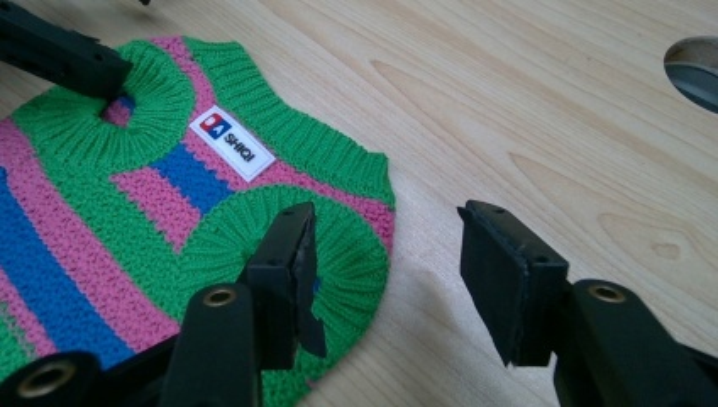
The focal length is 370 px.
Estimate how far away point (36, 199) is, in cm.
13.6
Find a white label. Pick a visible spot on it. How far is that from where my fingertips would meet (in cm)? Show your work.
Where the fingertips would meet: at (387, 224), depth: about 11.2 cm
White label: at (222, 133), depth: about 14.9 cm
Forward = object depth - fingertip depth = 14.9 - 11.2 = 3.7 cm
Right of the fingertips: about -6.4 cm
Down from the fingertips: about -3.5 cm
Straight-line distance = sqrt(forward^2 + right^2 + down^2) = sqrt(3.7^2 + (-6.4)^2 + (-3.5)^2) = 8.2 cm
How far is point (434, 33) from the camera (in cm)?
18.2
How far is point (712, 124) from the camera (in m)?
0.155
